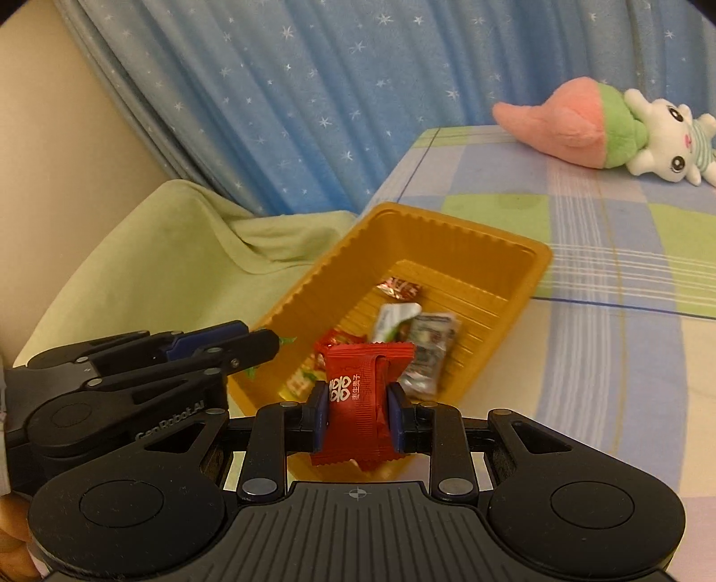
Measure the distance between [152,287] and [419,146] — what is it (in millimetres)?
888

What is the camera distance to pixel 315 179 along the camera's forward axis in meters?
1.033

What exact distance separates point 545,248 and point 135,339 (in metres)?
0.320

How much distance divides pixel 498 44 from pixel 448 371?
24.62 inches

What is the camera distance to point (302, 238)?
3.175 ft

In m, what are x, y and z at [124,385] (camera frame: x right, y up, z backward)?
(-0.096, -0.031, -0.112)

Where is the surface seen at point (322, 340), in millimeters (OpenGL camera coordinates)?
(-37, -32, -354)

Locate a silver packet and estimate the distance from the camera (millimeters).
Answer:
(428, 349), 291 millimeters

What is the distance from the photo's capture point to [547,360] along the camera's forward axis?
10.23 inches

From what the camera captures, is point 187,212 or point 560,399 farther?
point 187,212

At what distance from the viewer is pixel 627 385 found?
21.0cm

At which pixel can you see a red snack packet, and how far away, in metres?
(358, 394), 0.132 metres

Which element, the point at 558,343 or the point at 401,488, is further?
the point at 558,343

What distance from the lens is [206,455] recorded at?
0.215 ft

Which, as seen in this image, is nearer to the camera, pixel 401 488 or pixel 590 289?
pixel 401 488

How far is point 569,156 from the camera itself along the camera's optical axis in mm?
375

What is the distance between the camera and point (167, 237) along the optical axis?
96.5cm

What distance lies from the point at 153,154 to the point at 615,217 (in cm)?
147.3

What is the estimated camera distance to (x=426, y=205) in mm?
459
